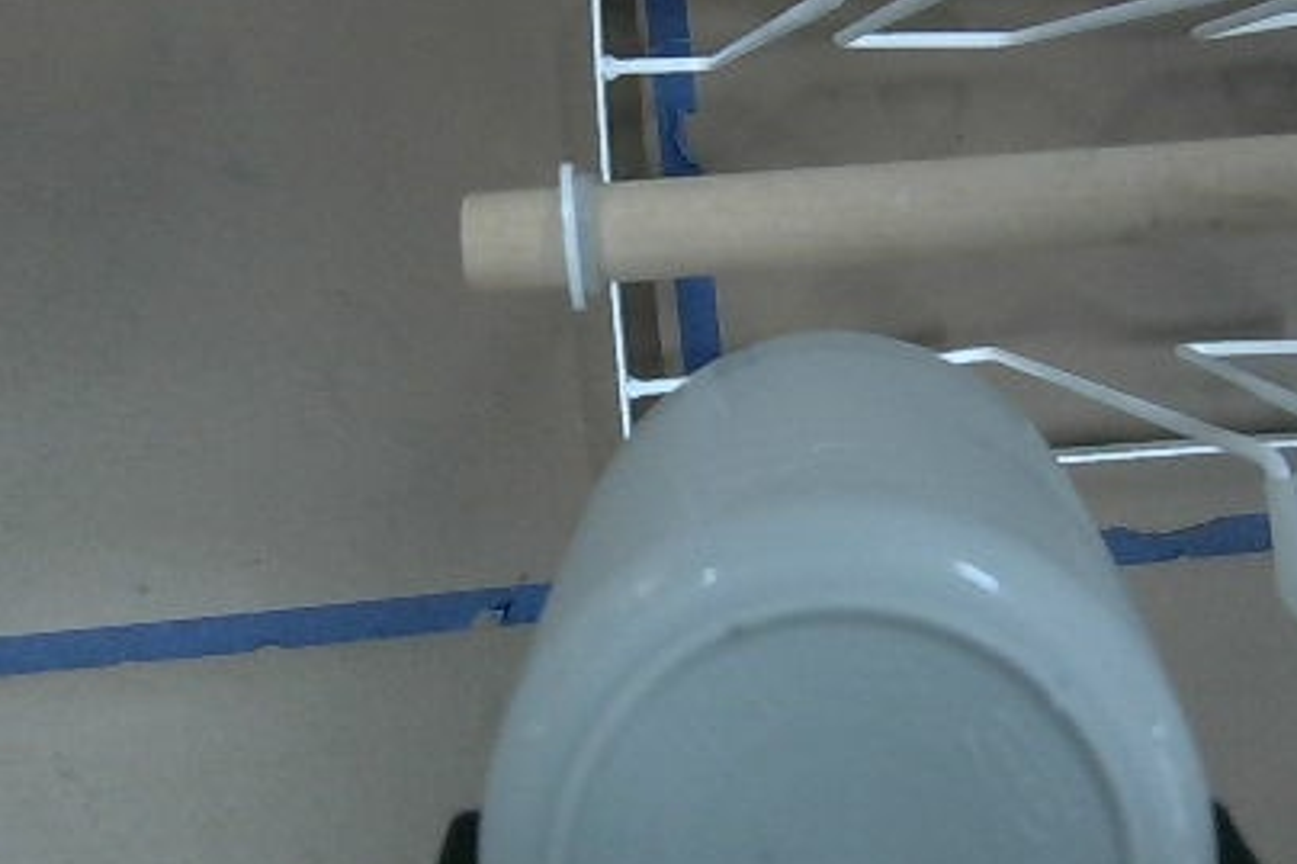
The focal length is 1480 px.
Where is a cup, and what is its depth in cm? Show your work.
Location: (845, 791)
Opposite edges: (502, 722), (1186, 722)
Span in the image = 1186 - 502 = 684 px
True span: about 5.9 cm
Distance = focal length * true span / span in the image = 1480 * 5.9 / 684 = 12.8 cm
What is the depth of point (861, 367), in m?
0.172
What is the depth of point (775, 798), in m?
0.125
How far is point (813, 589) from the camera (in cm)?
12.3
